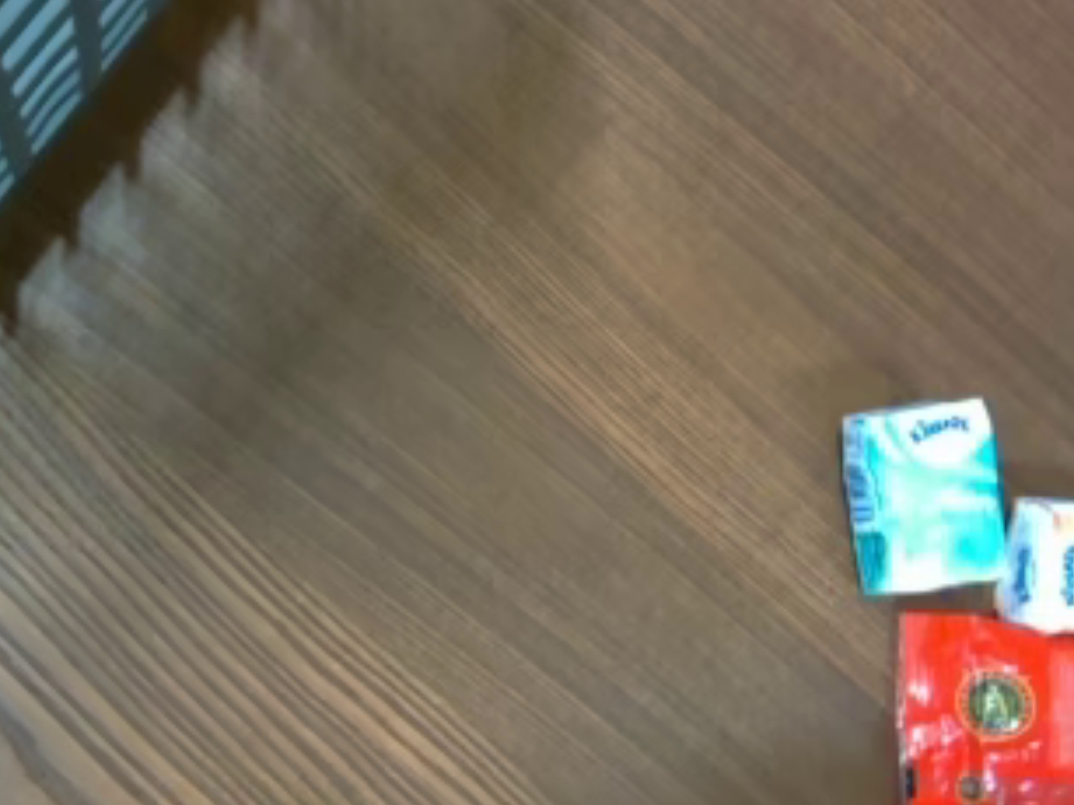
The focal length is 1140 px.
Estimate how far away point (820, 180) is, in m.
0.46
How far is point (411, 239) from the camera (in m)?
0.44
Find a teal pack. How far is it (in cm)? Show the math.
Pixel: (921, 474)
Endpoints: (911, 406), (937, 586)
Size in pixels = sqrt((937 - 911)^2 + (586 - 406)^2) = 182 px
Actual size: about 7.1 cm
Distance = focal length * actual size / size in pixels = 1140 * 7.1 / 182 = 44.5 cm
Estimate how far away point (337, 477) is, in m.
0.44
